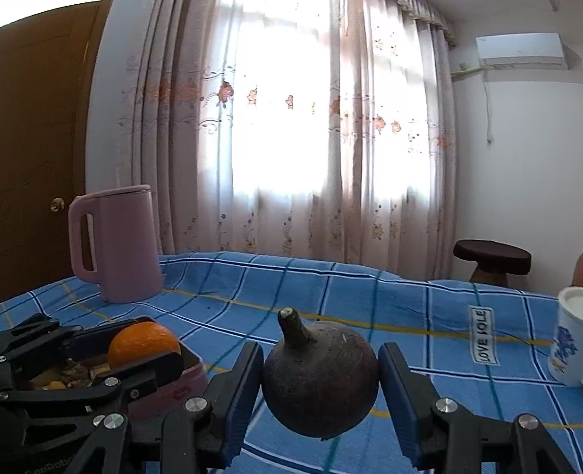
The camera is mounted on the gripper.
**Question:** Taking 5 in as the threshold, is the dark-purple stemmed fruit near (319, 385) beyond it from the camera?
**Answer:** no

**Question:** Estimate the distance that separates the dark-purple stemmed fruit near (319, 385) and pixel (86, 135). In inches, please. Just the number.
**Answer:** 51.2

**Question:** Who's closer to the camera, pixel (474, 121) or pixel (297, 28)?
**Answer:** pixel (297, 28)

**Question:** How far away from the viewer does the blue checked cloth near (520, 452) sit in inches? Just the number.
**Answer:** 1.5

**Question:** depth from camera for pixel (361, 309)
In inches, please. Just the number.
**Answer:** 15.3

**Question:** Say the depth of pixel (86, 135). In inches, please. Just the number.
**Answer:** 36.5

